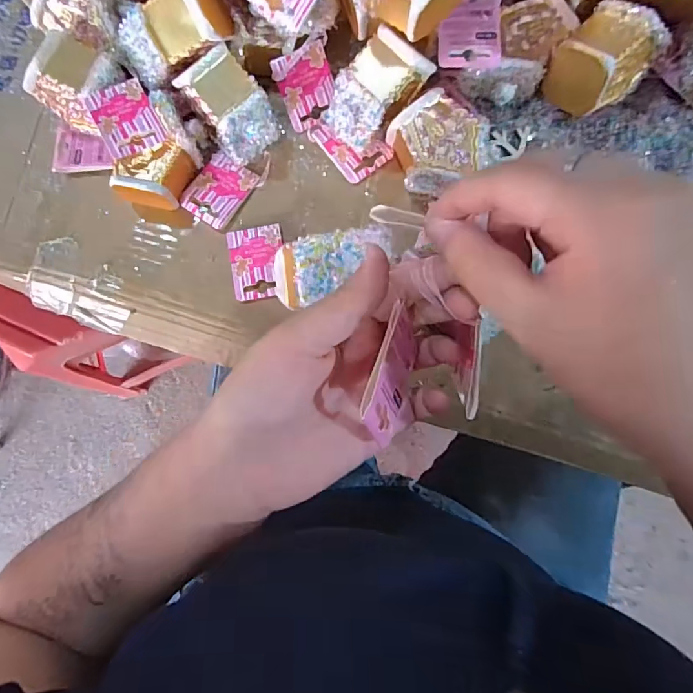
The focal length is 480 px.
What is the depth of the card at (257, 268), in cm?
39.9
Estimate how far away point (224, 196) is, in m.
0.407
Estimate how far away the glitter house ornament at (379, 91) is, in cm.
37.7
